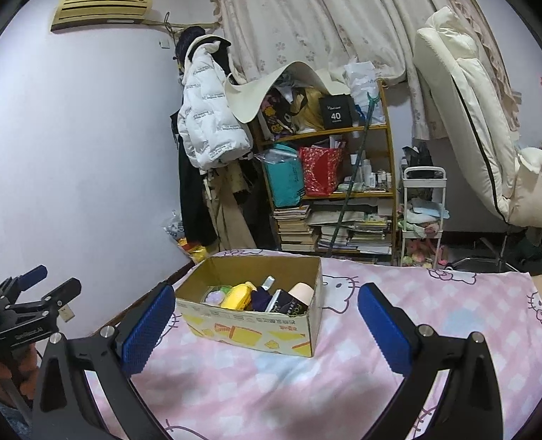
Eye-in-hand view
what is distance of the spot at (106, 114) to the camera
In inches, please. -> 35.3 inches.
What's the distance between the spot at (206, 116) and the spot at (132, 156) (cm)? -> 58.5 centimetres.
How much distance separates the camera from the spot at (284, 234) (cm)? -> 128.1 centimetres.
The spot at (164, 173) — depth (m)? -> 1.267 metres.
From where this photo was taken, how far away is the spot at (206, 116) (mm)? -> 877 millimetres.
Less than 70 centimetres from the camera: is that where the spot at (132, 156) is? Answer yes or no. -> No.
